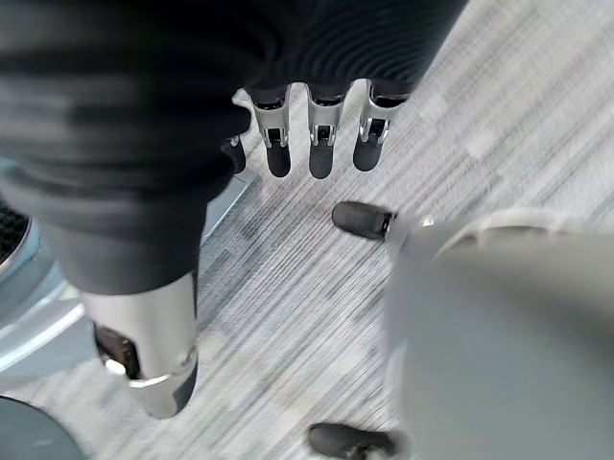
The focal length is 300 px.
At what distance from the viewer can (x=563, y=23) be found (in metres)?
0.529

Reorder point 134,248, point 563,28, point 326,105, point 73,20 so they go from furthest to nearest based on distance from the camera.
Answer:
1. point 563,28
2. point 326,105
3. point 134,248
4. point 73,20

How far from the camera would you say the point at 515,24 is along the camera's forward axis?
0.542 m

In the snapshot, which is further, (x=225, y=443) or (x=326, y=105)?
(x=225, y=443)

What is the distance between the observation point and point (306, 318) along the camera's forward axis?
23.85 inches

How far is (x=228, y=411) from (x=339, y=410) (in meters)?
0.233

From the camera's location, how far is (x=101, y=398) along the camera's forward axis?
71.3 centimetres

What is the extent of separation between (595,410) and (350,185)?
0.491 m

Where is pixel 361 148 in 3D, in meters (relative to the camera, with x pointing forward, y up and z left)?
(0.163, 0.052, -0.037)

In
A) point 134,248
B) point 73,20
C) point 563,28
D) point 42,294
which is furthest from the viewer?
point 563,28

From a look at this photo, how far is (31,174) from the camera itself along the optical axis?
0.054 metres

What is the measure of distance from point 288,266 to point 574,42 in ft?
2.144

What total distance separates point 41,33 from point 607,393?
0.213 metres

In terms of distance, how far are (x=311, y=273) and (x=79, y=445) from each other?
713 mm

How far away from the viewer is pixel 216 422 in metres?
0.653

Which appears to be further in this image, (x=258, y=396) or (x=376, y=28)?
(x=258, y=396)

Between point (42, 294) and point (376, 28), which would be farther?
point (42, 294)

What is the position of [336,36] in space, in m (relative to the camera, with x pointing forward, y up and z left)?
(0.066, 0.045, -0.010)

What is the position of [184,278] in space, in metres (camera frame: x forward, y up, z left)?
(0.075, -0.009, 0.027)

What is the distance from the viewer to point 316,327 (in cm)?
60.3

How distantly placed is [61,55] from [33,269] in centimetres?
41.1

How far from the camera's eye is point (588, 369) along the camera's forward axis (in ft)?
0.456

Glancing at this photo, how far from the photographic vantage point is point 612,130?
521 millimetres
